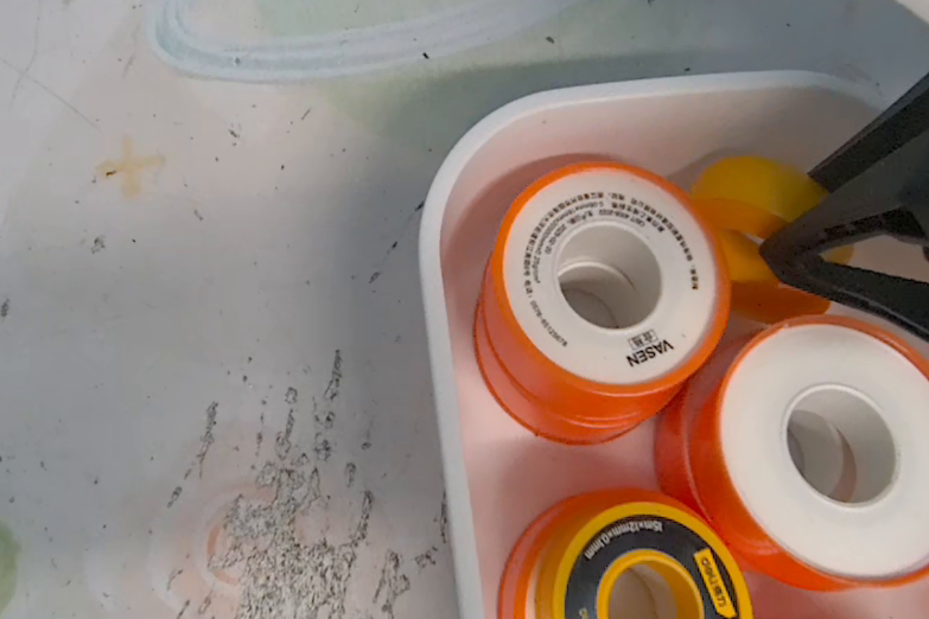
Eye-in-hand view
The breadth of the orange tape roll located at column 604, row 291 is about 70 mm.
